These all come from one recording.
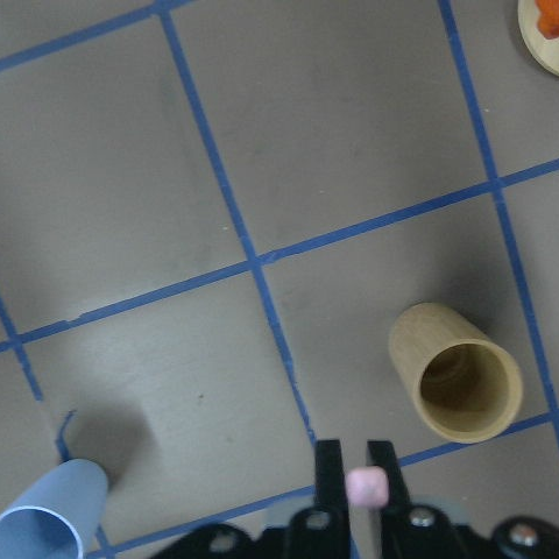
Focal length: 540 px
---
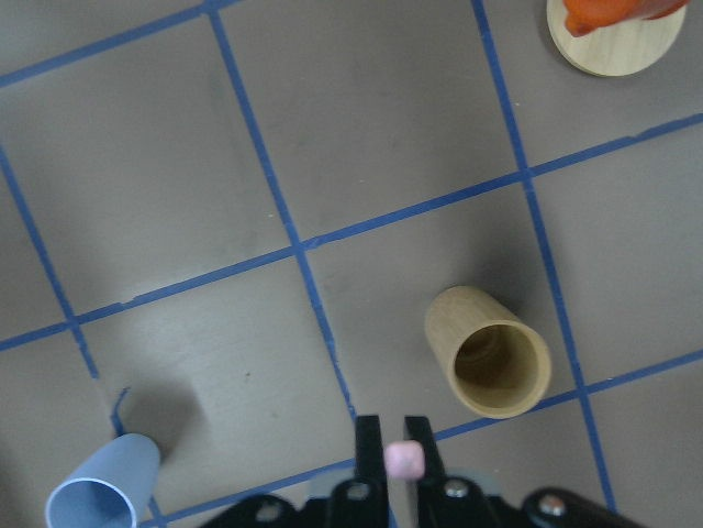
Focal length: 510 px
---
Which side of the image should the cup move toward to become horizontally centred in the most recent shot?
left
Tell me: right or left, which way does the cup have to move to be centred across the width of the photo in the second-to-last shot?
left
